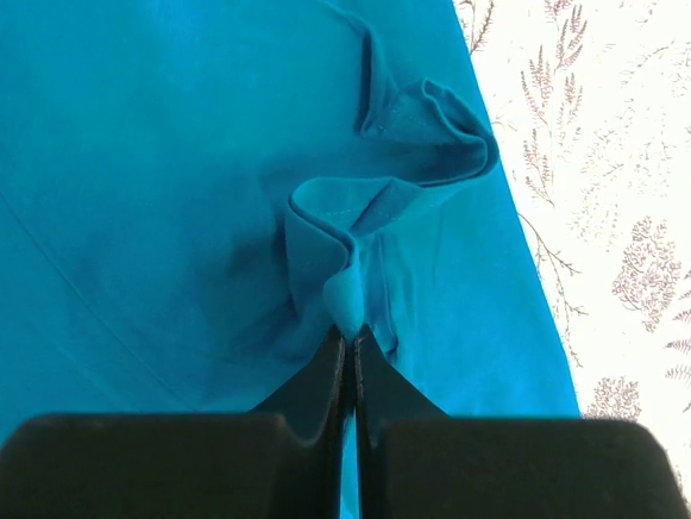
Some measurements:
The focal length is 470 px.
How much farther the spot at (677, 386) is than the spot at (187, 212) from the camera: 0.152 m.
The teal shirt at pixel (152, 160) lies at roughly 0.143 m from the camera.
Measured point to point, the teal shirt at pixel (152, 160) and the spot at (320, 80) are 0.060 m apart.
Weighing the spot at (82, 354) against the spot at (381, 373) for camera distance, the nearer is the spot at (381, 373).
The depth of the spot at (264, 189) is 0.157 m.
